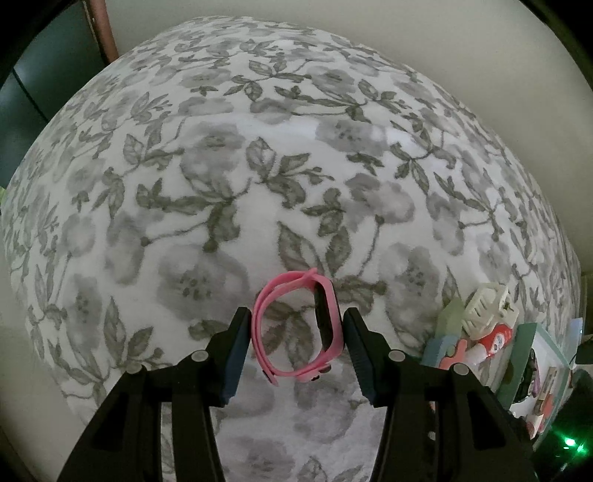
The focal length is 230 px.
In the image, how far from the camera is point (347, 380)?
0.477 feet

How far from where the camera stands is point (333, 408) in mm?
139

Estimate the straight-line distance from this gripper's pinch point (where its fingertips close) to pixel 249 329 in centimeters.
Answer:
3.0

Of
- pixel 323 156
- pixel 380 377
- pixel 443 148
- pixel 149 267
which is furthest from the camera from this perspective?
pixel 443 148

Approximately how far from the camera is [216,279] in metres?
0.15

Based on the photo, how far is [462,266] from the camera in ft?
0.58

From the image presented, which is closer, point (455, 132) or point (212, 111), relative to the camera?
point (212, 111)

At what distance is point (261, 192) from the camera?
17.5cm

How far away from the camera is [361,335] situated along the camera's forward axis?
0.296ft

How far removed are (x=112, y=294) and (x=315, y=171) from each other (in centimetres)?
20.3

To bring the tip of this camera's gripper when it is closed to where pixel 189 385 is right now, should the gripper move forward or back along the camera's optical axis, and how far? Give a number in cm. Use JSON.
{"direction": "back", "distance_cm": 7.1}

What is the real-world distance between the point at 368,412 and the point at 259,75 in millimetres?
373

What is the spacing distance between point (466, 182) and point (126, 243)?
358 millimetres

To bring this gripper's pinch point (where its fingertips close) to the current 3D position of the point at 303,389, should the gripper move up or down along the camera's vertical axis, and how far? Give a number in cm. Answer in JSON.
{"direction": "down", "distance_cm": 6.1}

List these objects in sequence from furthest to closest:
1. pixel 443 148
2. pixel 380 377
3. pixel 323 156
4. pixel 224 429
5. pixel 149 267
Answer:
1. pixel 443 148
2. pixel 323 156
3. pixel 149 267
4. pixel 224 429
5. pixel 380 377

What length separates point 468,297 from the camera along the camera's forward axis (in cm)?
17.1

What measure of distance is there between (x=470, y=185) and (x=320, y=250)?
21.0 cm

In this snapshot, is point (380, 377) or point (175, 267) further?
point (175, 267)

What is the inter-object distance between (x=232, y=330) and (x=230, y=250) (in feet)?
0.26

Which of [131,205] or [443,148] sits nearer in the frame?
[131,205]

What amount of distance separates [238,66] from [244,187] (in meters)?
0.21

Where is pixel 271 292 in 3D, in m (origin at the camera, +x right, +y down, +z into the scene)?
(-0.014, 0.021, 0.124)

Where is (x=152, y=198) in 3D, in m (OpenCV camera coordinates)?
(-0.125, -0.049, 0.166)

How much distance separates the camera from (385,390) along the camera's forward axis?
6.3 cm

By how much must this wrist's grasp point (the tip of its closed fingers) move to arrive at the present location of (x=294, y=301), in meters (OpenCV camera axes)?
(0.000, -0.002, 0.026)

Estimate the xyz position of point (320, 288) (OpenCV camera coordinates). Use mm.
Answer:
(14, 19, 125)

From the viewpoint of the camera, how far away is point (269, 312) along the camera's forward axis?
0.503ft
